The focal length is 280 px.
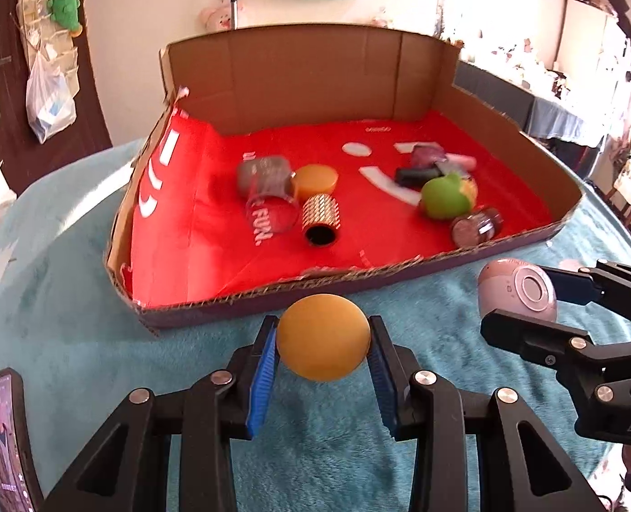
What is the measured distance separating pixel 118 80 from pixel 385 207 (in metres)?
1.41

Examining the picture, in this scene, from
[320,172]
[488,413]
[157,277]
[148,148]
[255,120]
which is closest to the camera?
[488,413]

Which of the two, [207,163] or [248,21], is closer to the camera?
[207,163]

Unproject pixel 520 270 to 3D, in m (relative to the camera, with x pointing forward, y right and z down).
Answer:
(0.116, 0.105, 0.008)

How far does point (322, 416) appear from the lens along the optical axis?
128mm

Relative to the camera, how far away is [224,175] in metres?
0.26

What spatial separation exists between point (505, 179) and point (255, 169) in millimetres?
266

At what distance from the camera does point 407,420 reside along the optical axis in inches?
2.57

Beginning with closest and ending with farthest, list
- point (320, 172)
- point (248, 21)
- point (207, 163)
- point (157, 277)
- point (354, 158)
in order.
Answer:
point (157, 277), point (320, 172), point (207, 163), point (354, 158), point (248, 21)

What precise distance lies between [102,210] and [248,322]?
0.22 m

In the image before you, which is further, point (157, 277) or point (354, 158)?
point (354, 158)

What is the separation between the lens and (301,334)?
4.12 inches

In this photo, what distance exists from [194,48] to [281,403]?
1.116 feet

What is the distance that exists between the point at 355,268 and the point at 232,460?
13.9cm

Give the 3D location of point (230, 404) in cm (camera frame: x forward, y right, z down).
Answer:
(7.1, -2.5, 4.4)

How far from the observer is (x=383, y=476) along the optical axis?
105mm

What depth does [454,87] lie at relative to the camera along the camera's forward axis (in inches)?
11.52

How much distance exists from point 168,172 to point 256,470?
0.744 feet

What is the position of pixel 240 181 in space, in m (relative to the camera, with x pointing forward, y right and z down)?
(0.224, -0.063, -0.063)

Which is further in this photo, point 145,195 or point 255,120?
point 255,120

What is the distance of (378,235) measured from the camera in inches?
8.17

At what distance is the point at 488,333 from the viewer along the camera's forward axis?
0.11 metres

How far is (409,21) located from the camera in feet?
3.32
